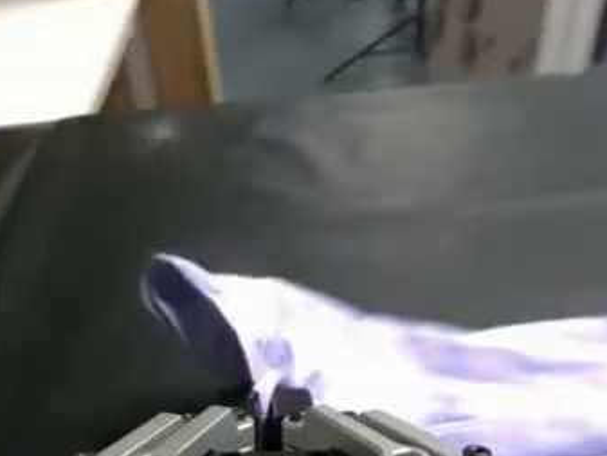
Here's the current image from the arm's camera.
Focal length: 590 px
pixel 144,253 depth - 0.417 meters
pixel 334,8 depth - 3.212 meters
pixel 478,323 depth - 0.355 meters
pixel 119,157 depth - 0.522 meters
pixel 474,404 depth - 0.287 meters
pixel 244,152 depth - 0.517 meters
